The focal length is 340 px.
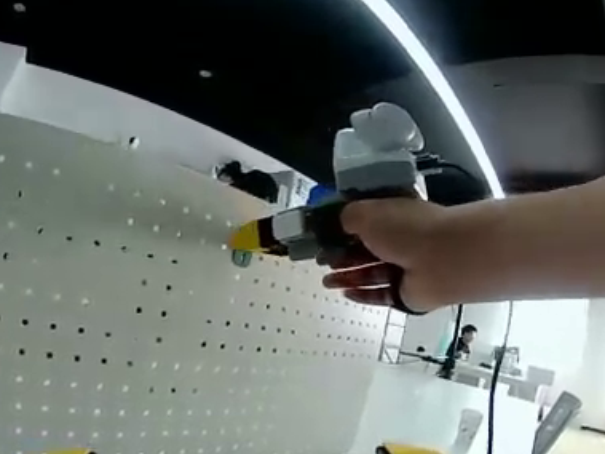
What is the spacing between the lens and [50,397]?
0.201m

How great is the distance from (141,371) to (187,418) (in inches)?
3.21

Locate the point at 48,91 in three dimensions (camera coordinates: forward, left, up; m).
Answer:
(2.066, 1.970, 1.264)

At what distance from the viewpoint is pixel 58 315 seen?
217 mm

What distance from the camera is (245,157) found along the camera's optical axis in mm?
3448

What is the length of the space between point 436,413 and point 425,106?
8.726 ft

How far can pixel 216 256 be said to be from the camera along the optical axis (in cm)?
33.5

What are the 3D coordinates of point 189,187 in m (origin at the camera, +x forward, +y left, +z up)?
(0.315, 0.108, 0.040)

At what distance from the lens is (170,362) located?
291 millimetres

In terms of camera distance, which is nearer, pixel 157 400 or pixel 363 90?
pixel 157 400

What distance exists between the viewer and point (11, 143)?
194 mm

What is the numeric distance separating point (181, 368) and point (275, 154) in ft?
11.478

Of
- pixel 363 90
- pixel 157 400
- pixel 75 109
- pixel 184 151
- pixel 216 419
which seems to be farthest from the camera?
pixel 184 151

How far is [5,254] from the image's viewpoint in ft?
0.618

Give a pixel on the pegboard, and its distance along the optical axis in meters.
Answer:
(85, 320), 0.235 meters

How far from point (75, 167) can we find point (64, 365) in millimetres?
173

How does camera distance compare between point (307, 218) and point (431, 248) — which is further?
point (307, 218)

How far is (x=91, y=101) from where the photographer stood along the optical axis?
2.343 meters
